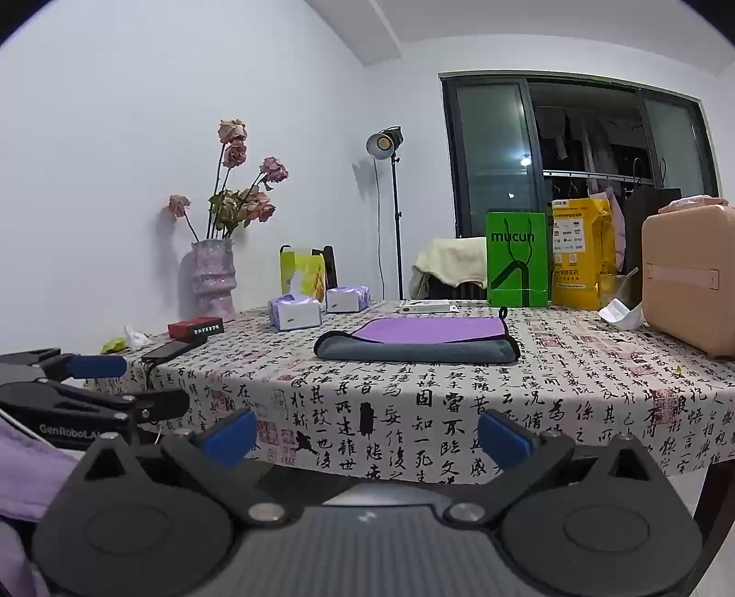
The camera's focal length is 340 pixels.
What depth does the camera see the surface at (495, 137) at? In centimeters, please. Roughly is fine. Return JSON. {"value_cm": 213}
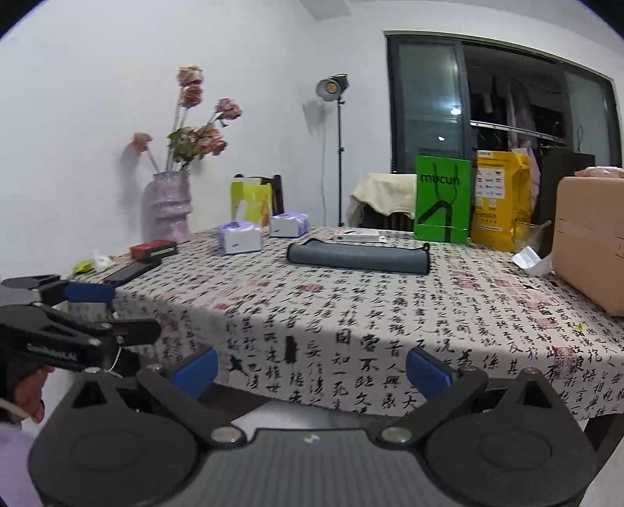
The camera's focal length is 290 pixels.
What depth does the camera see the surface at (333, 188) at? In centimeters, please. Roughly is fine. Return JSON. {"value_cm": 212}
